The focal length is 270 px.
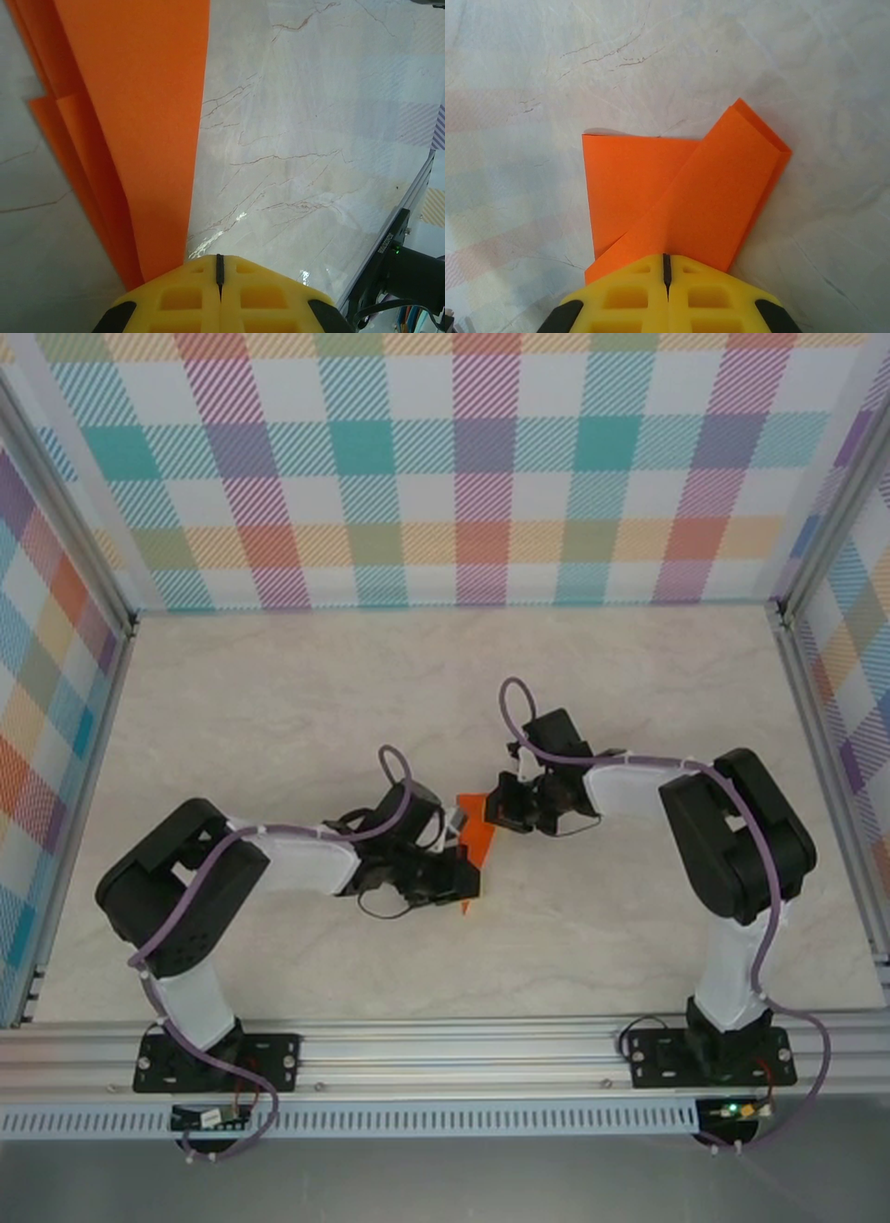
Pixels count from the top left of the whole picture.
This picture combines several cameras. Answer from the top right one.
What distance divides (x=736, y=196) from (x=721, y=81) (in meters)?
0.030

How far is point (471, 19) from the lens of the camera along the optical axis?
0.147m

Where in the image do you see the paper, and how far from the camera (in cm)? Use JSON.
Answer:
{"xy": [653, 180], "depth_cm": 8.8}

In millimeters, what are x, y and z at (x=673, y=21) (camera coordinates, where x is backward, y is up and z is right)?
(-73, 39, 2)

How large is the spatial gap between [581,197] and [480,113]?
10.3 centimetres

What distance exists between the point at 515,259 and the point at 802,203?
192 mm

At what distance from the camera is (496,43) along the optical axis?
0.446 feet

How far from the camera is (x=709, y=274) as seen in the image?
0.246ft

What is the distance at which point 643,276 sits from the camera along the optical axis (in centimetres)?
7.4

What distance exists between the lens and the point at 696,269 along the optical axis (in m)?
0.078

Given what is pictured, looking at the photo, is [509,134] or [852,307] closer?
[852,307]

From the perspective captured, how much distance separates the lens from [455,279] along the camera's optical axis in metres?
0.329

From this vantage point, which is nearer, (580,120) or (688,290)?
(688,290)

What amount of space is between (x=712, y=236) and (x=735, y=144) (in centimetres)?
2.8

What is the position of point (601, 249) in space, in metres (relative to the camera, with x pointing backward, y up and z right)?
(-0.117, -0.035, -0.027)

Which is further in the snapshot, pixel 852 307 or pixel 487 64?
pixel 487 64

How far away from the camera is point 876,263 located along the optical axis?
2.24 inches

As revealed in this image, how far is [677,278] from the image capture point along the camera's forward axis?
0.073 metres
